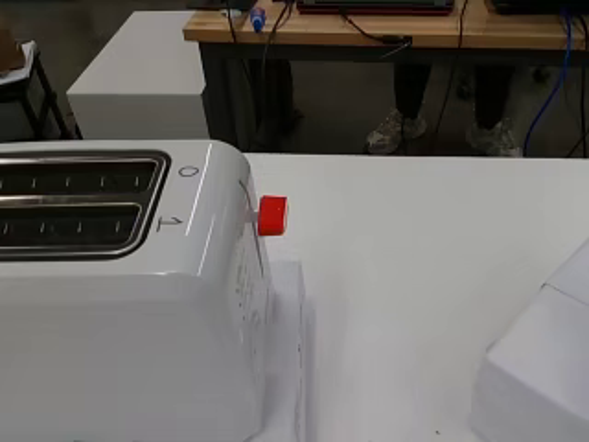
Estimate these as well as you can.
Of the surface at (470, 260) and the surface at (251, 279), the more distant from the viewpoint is the surface at (470, 260).
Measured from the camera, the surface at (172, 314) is 33.8cm away.
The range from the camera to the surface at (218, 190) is 37.9cm.
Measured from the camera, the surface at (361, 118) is 191.1cm away.
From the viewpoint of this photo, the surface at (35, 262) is 33.6cm away.
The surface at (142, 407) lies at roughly 39.7cm from the camera.
